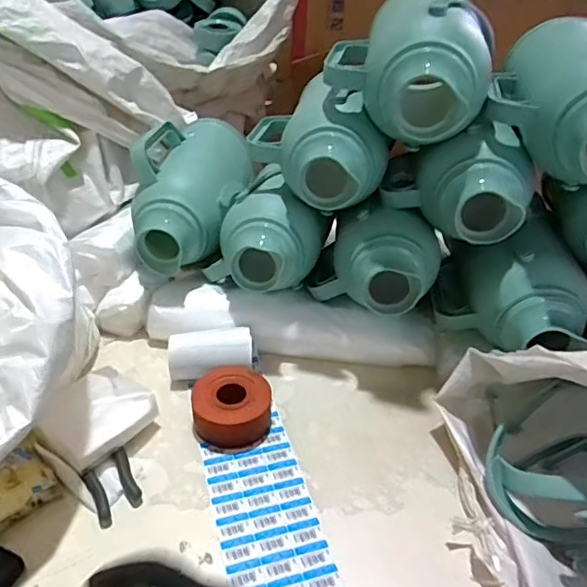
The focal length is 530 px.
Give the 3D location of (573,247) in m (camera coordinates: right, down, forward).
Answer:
(0.377, -0.061, 0.725)

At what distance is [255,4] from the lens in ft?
5.912

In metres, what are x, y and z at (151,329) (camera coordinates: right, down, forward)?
(-0.209, 0.053, 0.781)

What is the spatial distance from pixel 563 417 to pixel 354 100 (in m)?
0.544

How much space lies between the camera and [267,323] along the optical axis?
0.779 metres

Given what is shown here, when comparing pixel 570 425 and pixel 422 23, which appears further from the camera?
pixel 570 425

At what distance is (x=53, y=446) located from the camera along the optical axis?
0.591m

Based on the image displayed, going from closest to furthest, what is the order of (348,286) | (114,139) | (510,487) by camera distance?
(510,487), (348,286), (114,139)

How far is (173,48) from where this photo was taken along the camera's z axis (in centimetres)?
165.2

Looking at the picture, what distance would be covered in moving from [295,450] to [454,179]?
0.387 m

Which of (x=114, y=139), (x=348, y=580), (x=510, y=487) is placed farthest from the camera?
(x=114, y=139)

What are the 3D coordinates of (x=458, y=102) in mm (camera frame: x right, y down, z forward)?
(173, -201, 568)

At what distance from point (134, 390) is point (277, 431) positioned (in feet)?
0.608

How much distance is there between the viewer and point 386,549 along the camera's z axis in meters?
0.549

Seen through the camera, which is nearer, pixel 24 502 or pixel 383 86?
pixel 24 502

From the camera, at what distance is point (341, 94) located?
703 mm

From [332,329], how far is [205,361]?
18.9 centimetres

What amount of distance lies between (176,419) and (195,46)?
56.20 inches

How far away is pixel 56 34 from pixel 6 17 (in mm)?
67

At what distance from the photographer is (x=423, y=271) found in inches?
27.59

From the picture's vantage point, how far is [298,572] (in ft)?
1.712

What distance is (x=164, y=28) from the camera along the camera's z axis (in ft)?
5.529
